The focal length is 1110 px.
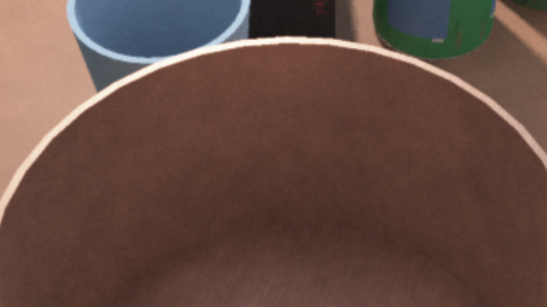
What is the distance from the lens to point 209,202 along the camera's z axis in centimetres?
49.4

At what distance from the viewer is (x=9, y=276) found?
39.1 cm

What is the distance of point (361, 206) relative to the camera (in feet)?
1.636

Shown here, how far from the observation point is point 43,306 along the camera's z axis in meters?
0.428

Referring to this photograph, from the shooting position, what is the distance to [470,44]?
0.582 m

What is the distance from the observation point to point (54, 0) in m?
0.633

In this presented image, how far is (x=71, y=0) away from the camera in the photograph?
466mm
